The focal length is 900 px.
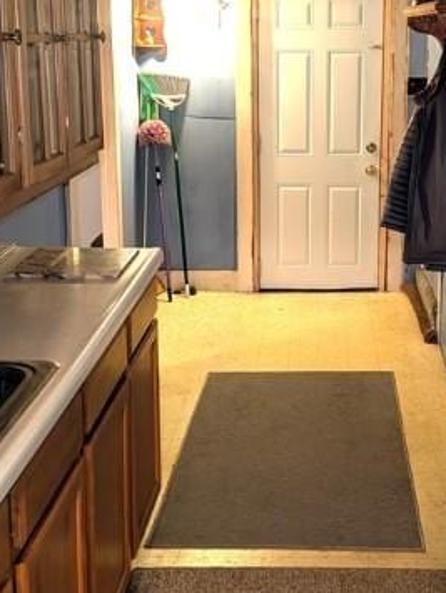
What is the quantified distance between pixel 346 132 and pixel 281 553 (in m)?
3.09

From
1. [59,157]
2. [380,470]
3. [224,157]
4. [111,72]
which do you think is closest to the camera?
[59,157]

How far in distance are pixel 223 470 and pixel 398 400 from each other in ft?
3.30

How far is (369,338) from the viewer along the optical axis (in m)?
4.85

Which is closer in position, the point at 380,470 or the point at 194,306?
the point at 380,470

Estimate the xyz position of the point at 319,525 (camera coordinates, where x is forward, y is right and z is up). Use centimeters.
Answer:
(311, 33, -77)

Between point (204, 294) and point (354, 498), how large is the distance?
2553 mm

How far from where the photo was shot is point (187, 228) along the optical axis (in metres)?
5.61

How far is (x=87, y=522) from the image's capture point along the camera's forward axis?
2.19 meters

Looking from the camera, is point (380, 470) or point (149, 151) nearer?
point (380, 470)

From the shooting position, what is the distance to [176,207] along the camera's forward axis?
5559 mm

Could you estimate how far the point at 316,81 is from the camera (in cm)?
532

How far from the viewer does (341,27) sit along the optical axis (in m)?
5.20

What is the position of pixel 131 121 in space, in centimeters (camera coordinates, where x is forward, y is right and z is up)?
(517, -53, 102)

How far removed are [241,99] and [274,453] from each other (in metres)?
2.48

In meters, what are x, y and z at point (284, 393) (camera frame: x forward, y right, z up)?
(4.19, 0.29, -0.44)

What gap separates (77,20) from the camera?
9.29ft

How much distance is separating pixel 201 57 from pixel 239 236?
3.67 ft

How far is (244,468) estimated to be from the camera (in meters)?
3.52

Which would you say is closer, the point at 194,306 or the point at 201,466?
the point at 201,466

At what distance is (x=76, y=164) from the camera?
2.83 metres

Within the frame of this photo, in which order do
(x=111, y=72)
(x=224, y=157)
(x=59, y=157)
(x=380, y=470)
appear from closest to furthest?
(x=59, y=157)
(x=380, y=470)
(x=111, y=72)
(x=224, y=157)

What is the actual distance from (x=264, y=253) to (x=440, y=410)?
200cm
